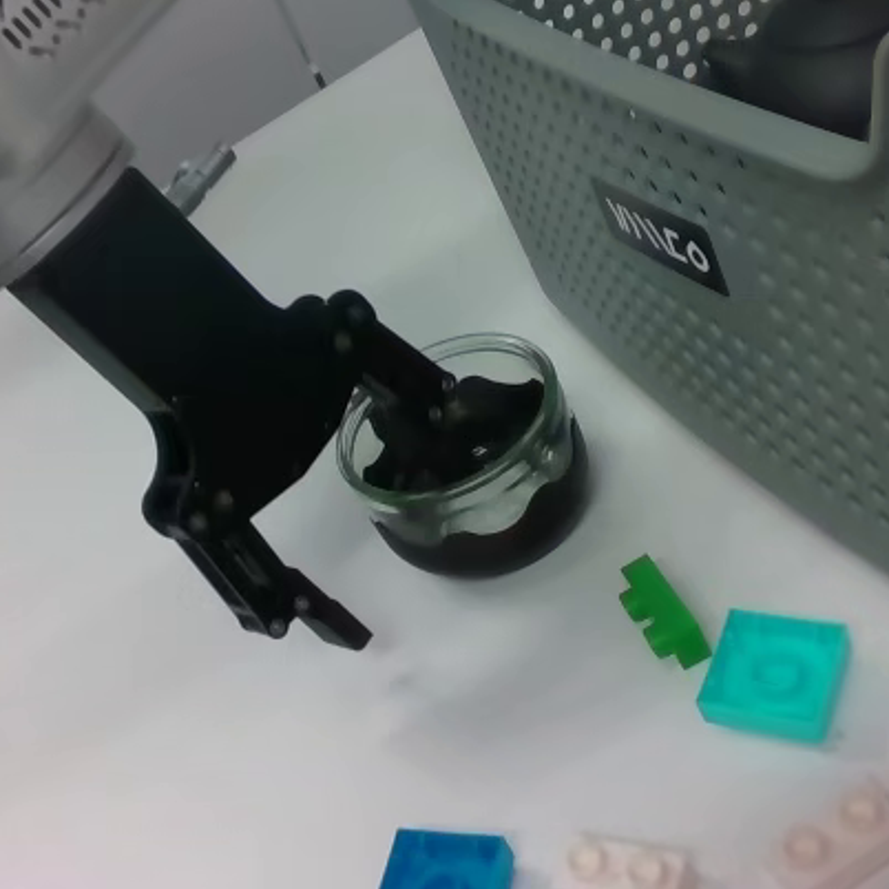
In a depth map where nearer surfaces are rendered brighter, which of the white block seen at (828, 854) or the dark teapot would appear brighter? the white block
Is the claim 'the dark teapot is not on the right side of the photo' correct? no
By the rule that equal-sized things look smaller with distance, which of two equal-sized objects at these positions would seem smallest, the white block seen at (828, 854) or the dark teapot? the dark teapot
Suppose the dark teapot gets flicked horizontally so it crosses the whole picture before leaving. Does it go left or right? left
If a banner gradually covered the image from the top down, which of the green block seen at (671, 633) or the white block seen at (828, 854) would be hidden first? the green block
